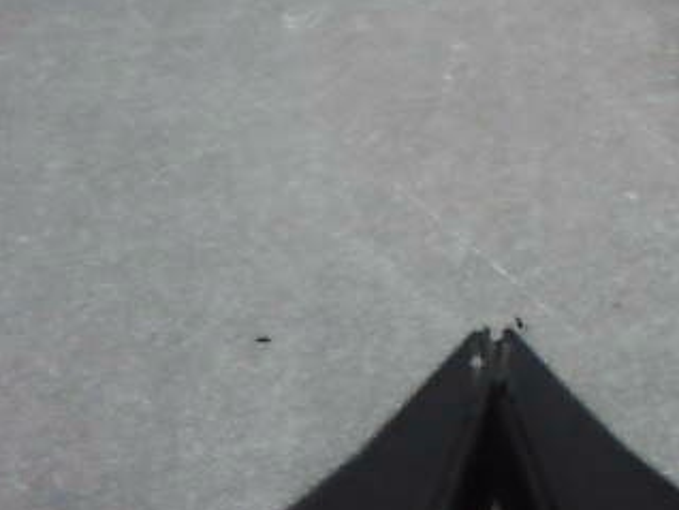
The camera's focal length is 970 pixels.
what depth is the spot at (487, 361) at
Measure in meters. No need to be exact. 0.12 meters.
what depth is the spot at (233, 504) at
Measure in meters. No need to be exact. 0.25 meters.
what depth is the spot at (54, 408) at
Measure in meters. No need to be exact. 0.28 meters.
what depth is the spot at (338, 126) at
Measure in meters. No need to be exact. 0.36 meters.
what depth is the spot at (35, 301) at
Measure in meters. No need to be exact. 0.31 meters.
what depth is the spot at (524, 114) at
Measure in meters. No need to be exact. 0.35 meters.
